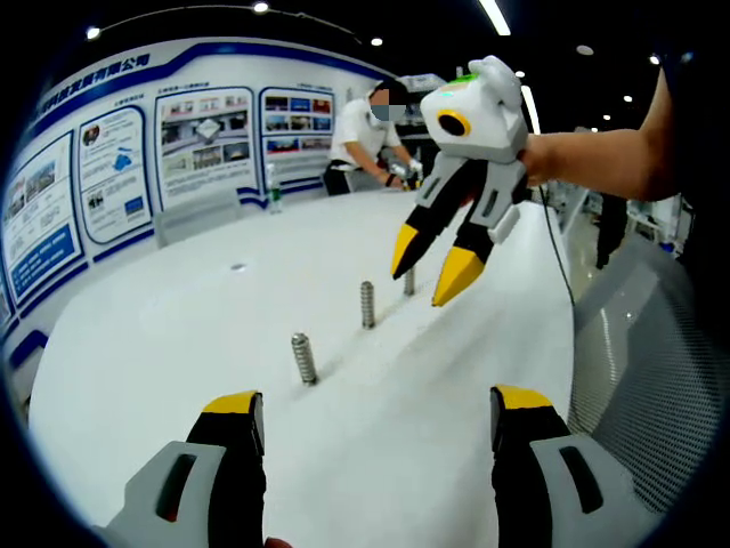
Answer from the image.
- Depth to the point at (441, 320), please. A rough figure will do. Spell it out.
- twelve inches
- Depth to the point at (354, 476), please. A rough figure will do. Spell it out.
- five inches
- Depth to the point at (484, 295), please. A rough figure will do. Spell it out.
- thirteen inches
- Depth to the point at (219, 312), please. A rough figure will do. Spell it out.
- thirteen inches
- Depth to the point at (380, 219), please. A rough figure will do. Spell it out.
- thirty inches
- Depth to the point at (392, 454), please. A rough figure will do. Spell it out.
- six inches
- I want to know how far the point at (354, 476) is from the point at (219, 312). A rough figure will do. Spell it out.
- twelve inches
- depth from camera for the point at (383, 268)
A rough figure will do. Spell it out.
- seventeen inches
